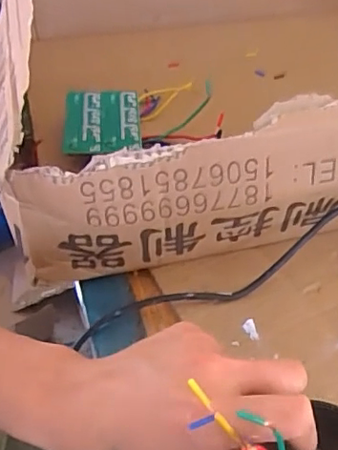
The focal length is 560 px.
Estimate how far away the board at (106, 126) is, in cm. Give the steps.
Endpoints: (63, 122), (140, 122)
True size ~ 6.6 cm
Apparent size = 140 - 63 = 77 px
Depth = focal length * true size / apparent size = 560 * 6.6 / 77 = 48.0 cm
